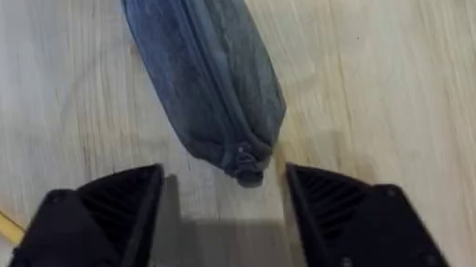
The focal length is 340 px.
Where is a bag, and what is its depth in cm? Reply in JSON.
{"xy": [192, 25], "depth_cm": 16.7}
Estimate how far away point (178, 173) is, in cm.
24.6
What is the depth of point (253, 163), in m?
0.205
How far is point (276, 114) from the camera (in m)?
0.216
